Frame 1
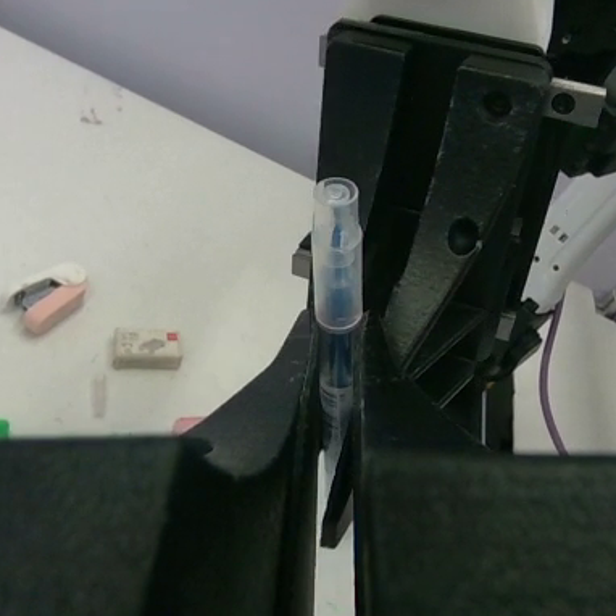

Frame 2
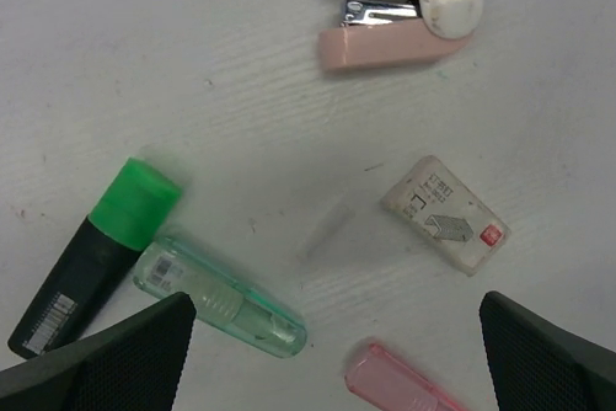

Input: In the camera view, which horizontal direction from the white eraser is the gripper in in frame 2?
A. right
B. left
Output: B.
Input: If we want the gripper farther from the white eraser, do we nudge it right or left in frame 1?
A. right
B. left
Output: A.
